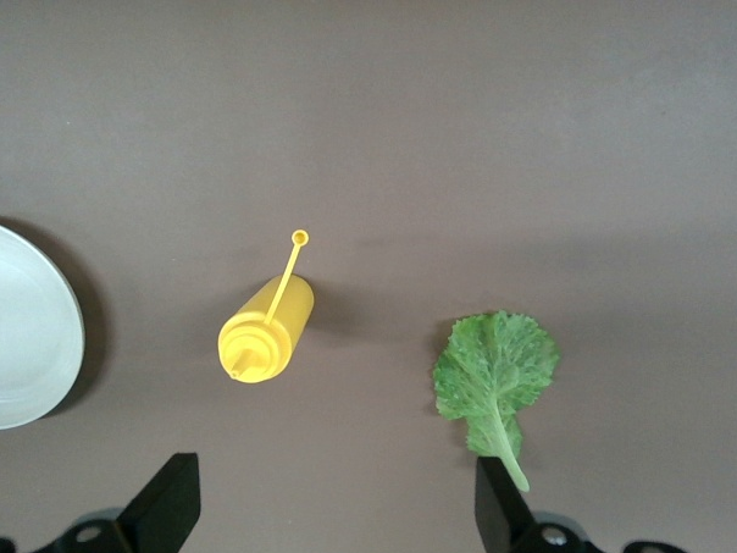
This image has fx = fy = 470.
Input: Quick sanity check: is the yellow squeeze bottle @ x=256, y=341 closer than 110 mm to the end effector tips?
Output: No
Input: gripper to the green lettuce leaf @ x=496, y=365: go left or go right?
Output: Right
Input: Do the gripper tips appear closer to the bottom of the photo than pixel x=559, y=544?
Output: No
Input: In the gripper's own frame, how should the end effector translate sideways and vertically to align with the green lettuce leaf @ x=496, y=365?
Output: 0.128 m to the right, 0.037 m down
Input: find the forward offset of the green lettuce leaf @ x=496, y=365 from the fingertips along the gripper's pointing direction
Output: About 0.270 m
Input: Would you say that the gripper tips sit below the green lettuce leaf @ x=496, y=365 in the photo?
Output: Yes
